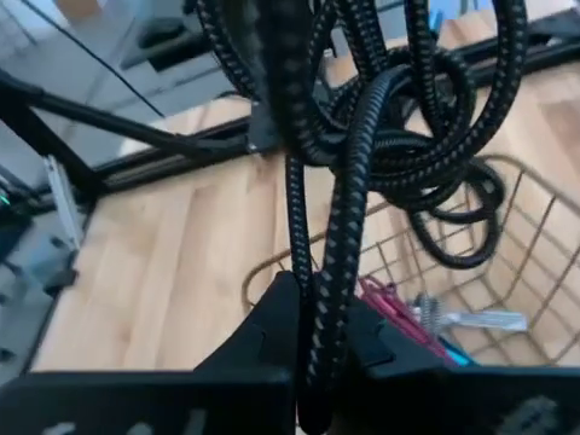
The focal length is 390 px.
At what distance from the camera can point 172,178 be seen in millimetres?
637

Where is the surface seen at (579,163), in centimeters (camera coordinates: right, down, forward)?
(28.7, -5.3, 40.4)

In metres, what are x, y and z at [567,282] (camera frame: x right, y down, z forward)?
(0.232, 0.054, 0.340)

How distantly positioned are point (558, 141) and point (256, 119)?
15.19 inches

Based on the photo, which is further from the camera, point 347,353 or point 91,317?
point 91,317

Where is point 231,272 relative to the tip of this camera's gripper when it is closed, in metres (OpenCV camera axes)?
(-0.076, 0.048, 0.363)

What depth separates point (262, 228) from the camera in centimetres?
49.9

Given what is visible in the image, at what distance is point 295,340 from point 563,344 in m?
0.33

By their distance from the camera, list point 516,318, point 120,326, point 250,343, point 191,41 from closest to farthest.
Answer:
point 250,343, point 516,318, point 120,326, point 191,41

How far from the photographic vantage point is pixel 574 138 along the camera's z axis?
0.42 meters

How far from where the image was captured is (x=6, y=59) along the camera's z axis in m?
4.70

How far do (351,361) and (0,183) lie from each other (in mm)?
882

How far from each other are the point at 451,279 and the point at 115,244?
1.528ft

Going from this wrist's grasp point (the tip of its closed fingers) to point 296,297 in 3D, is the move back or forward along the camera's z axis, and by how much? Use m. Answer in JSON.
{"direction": "back", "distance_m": 0.022}

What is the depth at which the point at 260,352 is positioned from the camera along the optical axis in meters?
0.06

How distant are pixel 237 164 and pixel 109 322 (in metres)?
0.28

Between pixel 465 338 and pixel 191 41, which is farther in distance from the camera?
pixel 191 41

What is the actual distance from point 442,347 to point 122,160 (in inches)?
23.34

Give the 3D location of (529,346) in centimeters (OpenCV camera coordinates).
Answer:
(19.1, 10.3, 32.1)

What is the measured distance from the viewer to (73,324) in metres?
0.51

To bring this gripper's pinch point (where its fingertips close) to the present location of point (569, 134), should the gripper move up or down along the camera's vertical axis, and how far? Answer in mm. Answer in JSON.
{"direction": "up", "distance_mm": 106}

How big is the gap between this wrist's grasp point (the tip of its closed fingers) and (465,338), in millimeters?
284

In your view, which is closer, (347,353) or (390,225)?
(347,353)

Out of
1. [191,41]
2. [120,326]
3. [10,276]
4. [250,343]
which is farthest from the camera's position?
[10,276]

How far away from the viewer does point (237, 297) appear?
446 mm

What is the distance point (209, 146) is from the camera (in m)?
0.60

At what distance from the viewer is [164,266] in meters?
0.52
